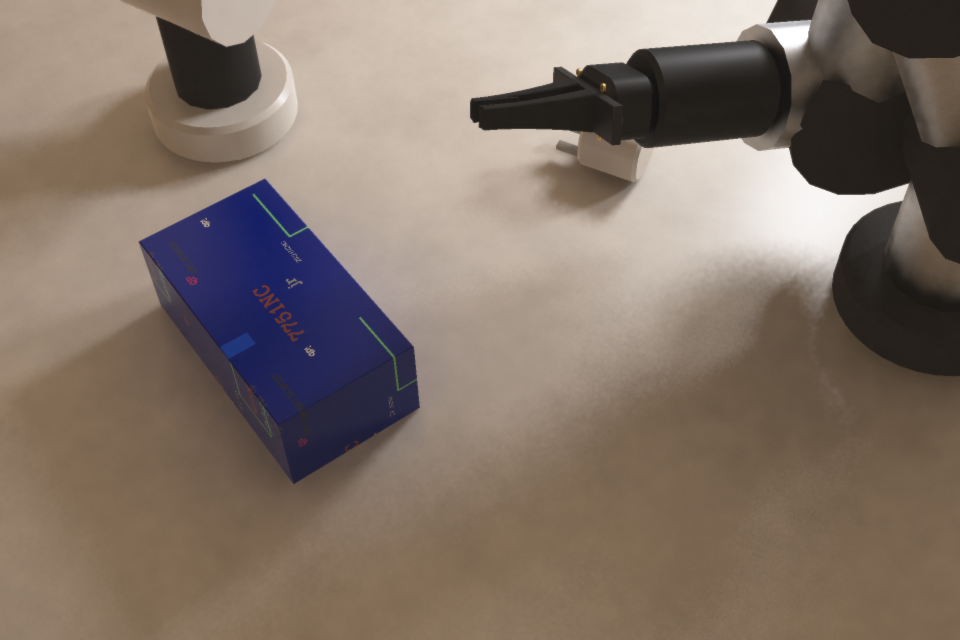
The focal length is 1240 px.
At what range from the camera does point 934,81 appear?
63.4 centimetres

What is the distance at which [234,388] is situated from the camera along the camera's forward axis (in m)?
0.751

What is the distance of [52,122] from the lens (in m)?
0.944

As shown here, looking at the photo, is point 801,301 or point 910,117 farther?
point 801,301

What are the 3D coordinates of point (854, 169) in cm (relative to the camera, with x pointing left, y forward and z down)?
(-22.7, 75.1, -9.1)

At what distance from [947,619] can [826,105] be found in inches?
11.66

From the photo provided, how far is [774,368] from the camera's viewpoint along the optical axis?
791mm

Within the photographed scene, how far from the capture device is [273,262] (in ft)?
2.514

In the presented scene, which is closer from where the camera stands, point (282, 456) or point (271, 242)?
point (282, 456)

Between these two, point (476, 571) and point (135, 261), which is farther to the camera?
point (135, 261)

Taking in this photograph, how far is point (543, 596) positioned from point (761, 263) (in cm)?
29.1

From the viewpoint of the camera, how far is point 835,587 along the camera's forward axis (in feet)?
2.287

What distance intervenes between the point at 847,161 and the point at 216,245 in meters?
0.391

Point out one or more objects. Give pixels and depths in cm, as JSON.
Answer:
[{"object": "box", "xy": [283, 328], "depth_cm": 73.4}]

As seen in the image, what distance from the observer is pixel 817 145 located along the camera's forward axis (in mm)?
735

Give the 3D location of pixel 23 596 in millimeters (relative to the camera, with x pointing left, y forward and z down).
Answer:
(259, 701, 157)

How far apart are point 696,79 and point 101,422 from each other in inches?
16.45

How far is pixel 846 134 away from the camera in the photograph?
2.389ft
